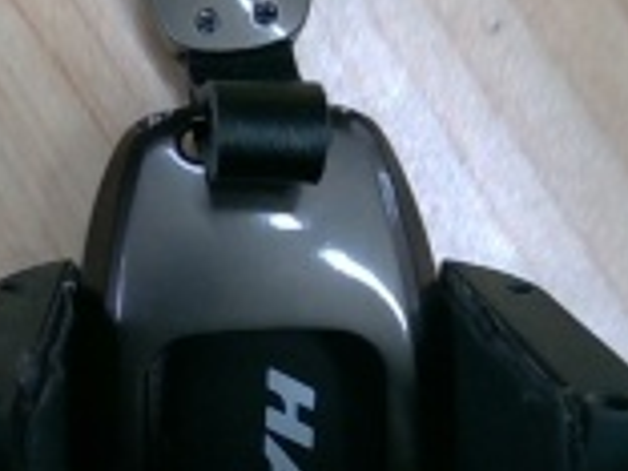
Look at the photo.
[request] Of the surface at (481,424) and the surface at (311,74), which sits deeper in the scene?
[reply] Comparing the surface at (311,74) and the surface at (481,424), the more distant object is the surface at (311,74).
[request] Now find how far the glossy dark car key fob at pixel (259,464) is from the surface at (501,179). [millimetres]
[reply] The distance of the surface at (501,179) from the glossy dark car key fob at pixel (259,464) is about 51 millimeters.
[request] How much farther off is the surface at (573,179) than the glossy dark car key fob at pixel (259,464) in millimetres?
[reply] Along the optical axis, the surface at (573,179) is offset behind the glossy dark car key fob at pixel (259,464) by 33 millimeters.
